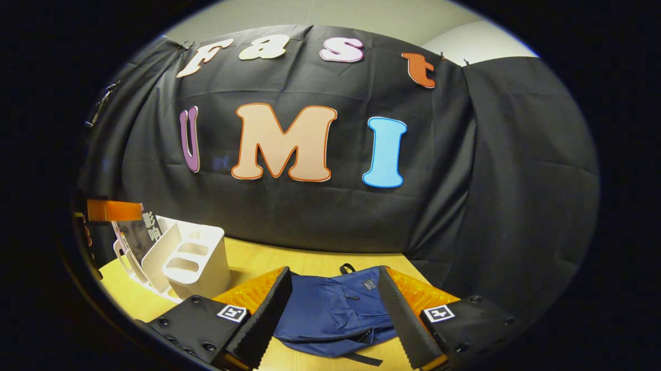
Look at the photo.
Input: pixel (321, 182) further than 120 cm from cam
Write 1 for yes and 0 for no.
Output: 0
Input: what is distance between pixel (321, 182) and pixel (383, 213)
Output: 28 cm
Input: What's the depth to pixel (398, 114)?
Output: 64 cm
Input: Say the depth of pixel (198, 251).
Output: 32 cm
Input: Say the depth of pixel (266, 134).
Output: 58 cm
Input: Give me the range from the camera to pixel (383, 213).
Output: 67 cm
